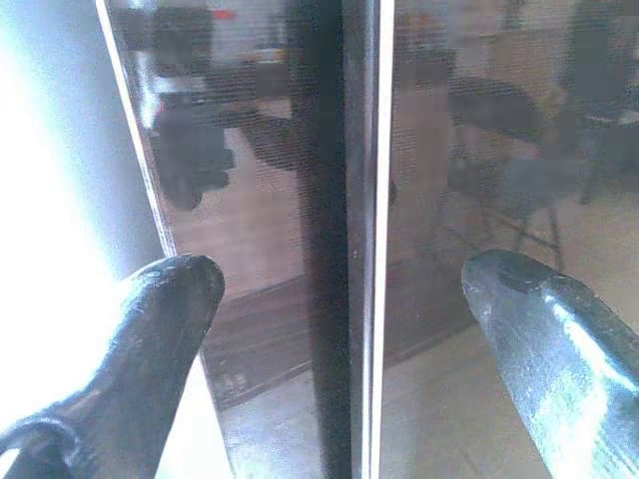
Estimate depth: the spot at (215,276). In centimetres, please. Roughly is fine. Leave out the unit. 10
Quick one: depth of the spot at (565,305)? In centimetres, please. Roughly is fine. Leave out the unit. 7
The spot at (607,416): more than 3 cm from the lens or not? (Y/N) Y.
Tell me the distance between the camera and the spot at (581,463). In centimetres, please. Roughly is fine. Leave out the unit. 6
